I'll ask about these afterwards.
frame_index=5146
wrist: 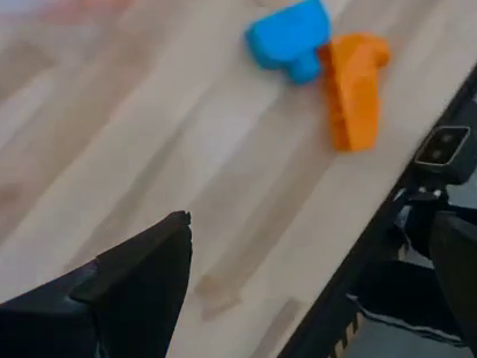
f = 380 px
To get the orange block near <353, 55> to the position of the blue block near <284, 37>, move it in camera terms 0.057m to the left, 0.010m up and 0.016m back.
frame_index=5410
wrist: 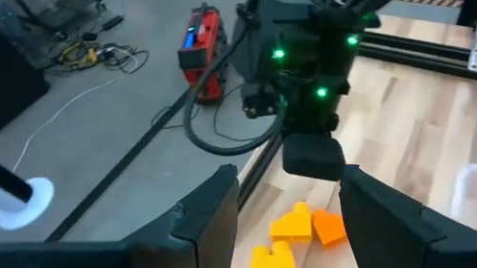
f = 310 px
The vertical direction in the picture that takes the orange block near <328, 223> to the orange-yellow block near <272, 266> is down.
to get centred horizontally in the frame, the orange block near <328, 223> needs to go left.
